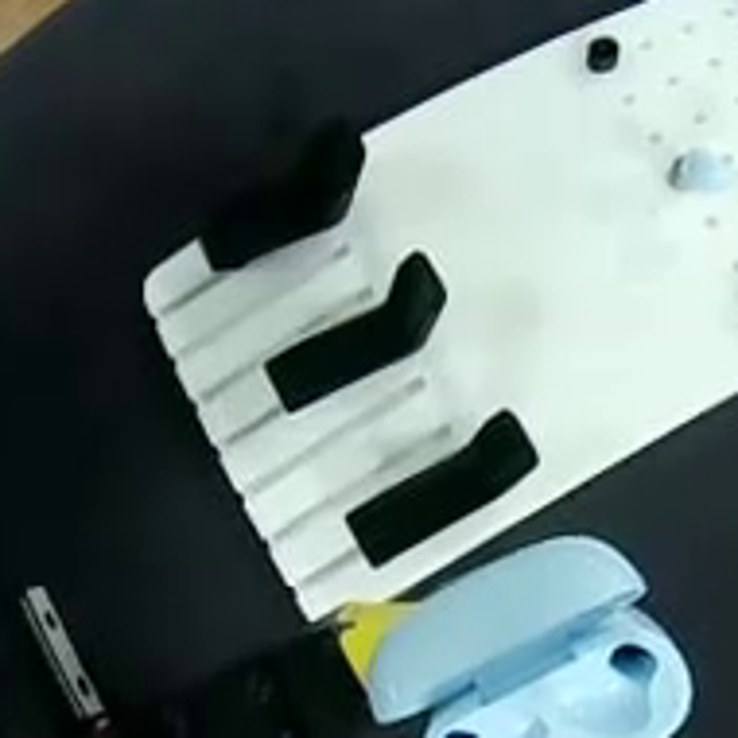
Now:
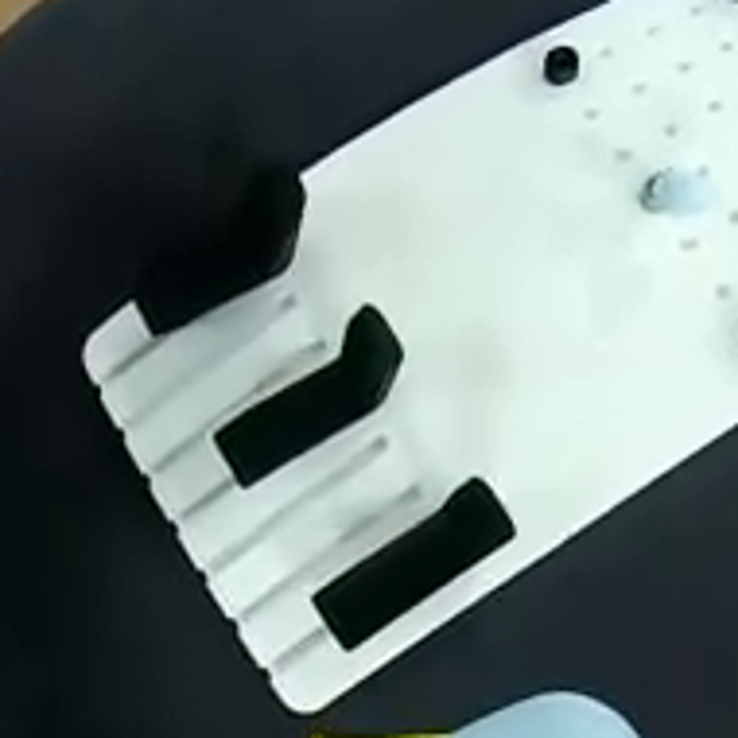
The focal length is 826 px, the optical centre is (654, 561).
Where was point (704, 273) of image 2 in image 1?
[724, 248]
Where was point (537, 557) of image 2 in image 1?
[560, 494]
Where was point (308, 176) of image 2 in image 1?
[369, 138]
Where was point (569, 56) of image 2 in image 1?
[610, 47]
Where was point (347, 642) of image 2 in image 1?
[375, 562]
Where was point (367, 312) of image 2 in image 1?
[415, 258]
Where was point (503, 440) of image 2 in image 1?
[532, 383]
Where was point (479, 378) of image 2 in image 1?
[513, 329]
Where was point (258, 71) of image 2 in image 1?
[323, 43]
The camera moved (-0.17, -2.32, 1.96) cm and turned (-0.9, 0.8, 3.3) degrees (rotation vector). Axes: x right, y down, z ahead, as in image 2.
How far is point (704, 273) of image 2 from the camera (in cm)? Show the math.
Match in image 1: (724, 248)
Lens distortion: too large to triangulate
Estimated depth ≈ 26.4 cm
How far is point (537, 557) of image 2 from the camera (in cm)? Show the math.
Match in image 1: (560, 494)
Lens distortion: small
With the camera's turn undone = (560, 494) rotated by (0.9, -0.8, -3.3) degrees = (544, 487)
Parallax in y = 487 - 557 = -70 px
Pixels from centre = 487 - 561 = -74 px
Depth = (focal length * move down - pixels from centre * move ahead) / parallax = (826 * (-2.32) - (-74) * 1.96) / (-70) = (-1916.32 - (-145.04)) / (-70) = -1771.28 / (-70) = 25.3 cm
